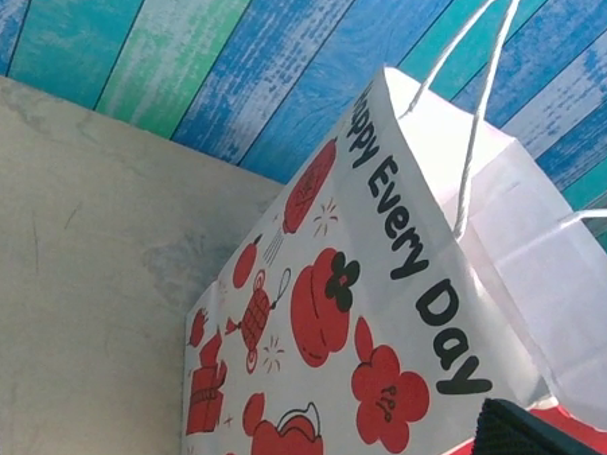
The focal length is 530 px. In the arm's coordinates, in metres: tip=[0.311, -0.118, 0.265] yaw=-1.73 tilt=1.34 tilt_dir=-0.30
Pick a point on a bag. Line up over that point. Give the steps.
Bag: pixel (364, 370)
Going straight down, the gripper lands: below the picture
Gap right in the picture ≈ 0.095 m
Gap up in the picture ≈ 0.078 m
Picture right, in the arm's axes = (cos(yaw), sin(yaw)) = (cos(-1.73), sin(-1.73)) = (-0.159, -0.987)
Picture up, in the arm's axes = (-sin(yaw), cos(yaw)) = (0.987, -0.159)
Move = gap right * picture right + gap up * picture up = 0.095 * (-0.159, -0.987) + 0.078 * (0.987, -0.159) = (0.062, -0.106) m
New position = tip + move = (0.311, -0.118) + (0.062, -0.106) = (0.373, -0.224) m
Distance to move = sqrt(0.062^2 + (-0.106)^2) = 0.123 m
Lined up before moving (within 0.02 m)? 0.123 >= 0.02, so no
